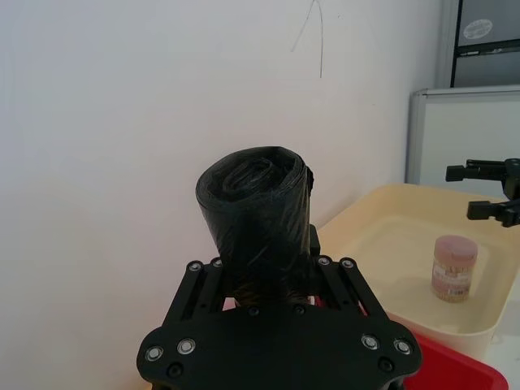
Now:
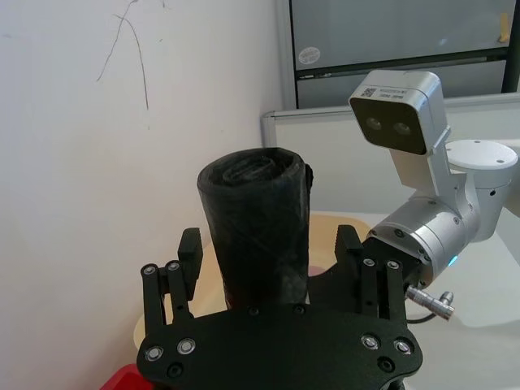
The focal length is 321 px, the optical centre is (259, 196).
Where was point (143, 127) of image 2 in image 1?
[315, 92]
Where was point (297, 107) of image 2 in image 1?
[452, 86]
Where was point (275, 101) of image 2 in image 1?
[428, 79]
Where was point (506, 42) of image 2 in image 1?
out of view
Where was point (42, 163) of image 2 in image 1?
[252, 112]
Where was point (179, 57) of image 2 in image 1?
[350, 32]
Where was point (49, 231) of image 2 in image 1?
hidden
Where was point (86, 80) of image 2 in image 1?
[285, 50]
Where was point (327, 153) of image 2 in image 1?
[482, 137]
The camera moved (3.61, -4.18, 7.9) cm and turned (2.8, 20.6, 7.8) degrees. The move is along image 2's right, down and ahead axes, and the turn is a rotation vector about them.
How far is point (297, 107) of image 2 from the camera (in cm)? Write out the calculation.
In image 1: (452, 86)
Lens distortion: small
Without the rotation = (452, 86) rotated by (-2.8, -20.6, -7.8) degrees = (304, 101)
Parallax in x = 304 − 297 = 7 px, too small to triangulate
Estimated depth ≈ 98.3 cm
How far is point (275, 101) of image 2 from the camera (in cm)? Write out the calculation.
In image 1: (428, 79)
Lens distortion: small
Without the rotation = (428, 79) rotated by (-2.8, -20.6, -7.8) degrees = (284, 95)
Parallax in x = 284 − 275 = 9 px, too small to triangulate
Estimated depth ≈ 92.0 cm
